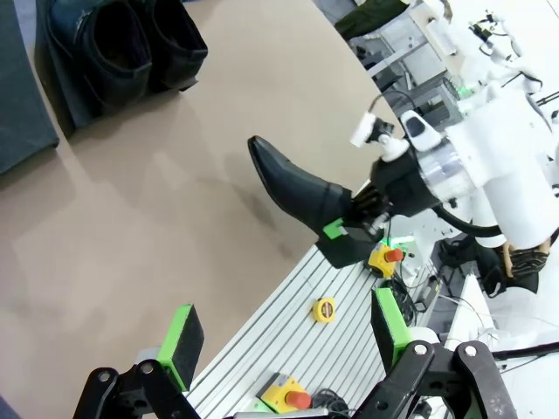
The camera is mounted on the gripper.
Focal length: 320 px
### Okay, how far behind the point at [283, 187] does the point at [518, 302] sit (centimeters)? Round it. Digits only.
163

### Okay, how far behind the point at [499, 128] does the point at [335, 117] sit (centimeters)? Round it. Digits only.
48

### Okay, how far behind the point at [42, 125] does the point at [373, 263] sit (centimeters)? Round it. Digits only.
57

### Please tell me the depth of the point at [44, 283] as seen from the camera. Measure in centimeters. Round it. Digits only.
32

